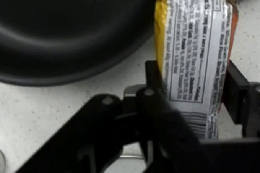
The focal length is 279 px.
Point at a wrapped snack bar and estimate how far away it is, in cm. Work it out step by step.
Position in the image: (194, 55)
Edges: (156, 58), (230, 52)
Size in the image = √((230 - 156)² + (58 - 52)²) = 74 px
True size ≈ 3.8 cm
Depth = focal length × true size / size in the image = 279 × 3.8 / 74 = 14.3 cm
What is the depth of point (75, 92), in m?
0.314
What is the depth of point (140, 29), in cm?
24.9
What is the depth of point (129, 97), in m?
0.133
